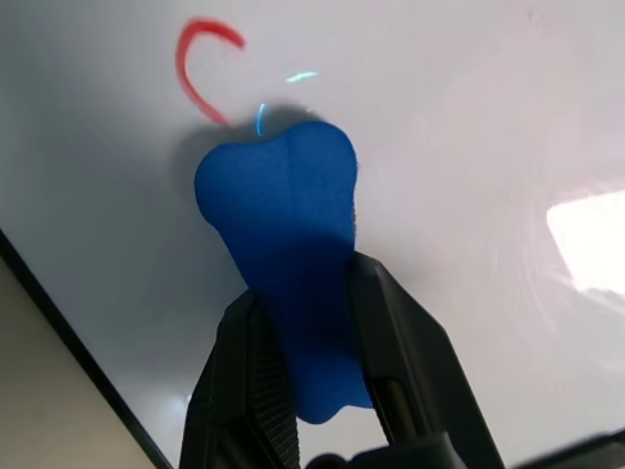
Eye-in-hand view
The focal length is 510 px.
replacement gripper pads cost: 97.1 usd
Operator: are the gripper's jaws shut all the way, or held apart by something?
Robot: held apart, gripping something
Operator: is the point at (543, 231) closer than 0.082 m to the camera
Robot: nope
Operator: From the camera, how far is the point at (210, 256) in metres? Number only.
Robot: 0.154
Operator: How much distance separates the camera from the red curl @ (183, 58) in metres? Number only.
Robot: 0.130
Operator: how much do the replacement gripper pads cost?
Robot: the replacement gripper pads cost 97.1 usd.
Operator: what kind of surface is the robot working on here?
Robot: a glossy whiteboard
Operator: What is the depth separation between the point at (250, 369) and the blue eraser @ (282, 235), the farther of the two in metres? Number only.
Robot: 0.024
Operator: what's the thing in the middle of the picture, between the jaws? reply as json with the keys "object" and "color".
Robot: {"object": "eraser", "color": "blue"}
